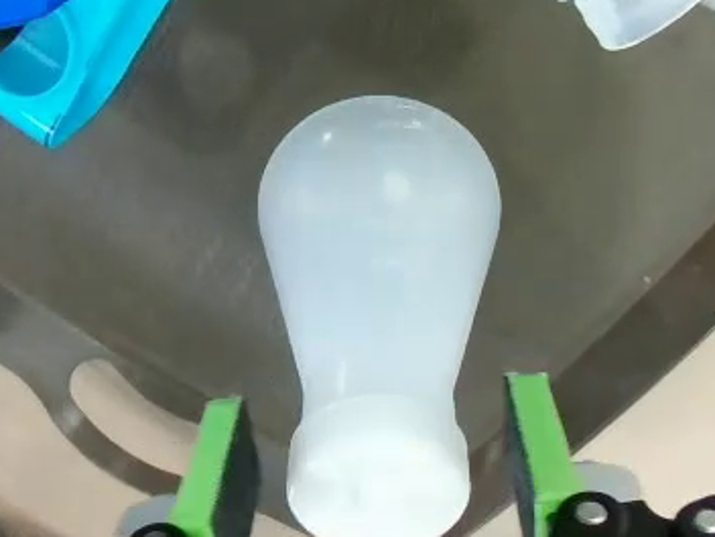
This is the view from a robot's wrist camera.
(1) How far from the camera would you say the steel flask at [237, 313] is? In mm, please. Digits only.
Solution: not found
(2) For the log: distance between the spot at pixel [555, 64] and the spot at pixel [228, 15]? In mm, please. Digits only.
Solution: 111
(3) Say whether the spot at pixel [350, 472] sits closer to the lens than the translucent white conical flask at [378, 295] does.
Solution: yes
